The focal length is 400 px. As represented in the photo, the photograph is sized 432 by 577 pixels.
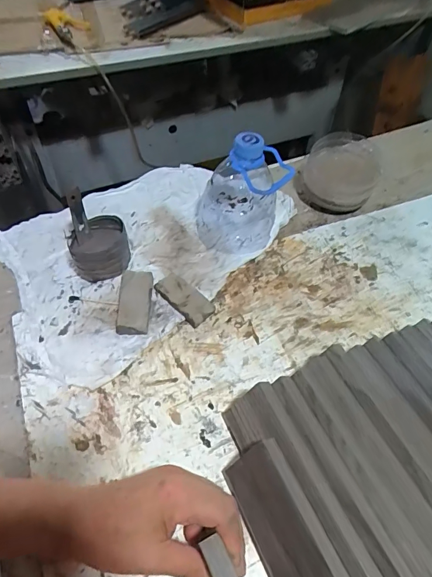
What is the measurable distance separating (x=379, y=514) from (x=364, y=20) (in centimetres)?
120.8

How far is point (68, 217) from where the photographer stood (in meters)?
0.56

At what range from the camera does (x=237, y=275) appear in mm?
483

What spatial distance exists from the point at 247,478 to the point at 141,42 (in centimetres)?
103.0

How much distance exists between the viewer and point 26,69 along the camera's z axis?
903 mm

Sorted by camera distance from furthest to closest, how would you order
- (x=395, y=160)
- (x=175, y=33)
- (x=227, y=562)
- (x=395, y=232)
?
(x=175, y=33)
(x=395, y=160)
(x=395, y=232)
(x=227, y=562)

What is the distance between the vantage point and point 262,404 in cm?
34.0

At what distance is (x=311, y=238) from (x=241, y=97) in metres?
1.11

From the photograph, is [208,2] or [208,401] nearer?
[208,401]

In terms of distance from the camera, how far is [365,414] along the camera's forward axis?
336 mm

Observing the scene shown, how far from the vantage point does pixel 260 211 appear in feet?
1.70

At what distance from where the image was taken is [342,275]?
1.613 feet

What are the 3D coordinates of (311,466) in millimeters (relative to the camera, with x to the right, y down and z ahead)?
(74, 137, 310)

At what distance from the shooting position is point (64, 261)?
503 mm

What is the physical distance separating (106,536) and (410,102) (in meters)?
1.47

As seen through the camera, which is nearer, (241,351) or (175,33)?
(241,351)

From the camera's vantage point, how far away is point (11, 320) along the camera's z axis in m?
0.44

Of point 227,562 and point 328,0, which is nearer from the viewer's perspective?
point 227,562

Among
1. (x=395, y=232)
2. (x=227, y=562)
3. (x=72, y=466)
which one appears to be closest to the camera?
(x=227, y=562)

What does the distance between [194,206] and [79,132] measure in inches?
39.28

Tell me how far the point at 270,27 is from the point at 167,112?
509 millimetres

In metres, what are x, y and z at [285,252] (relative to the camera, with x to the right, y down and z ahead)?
(0.089, -0.046, 0.515)

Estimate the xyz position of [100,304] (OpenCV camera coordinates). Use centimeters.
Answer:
(-12.9, 1.8, 44.9)
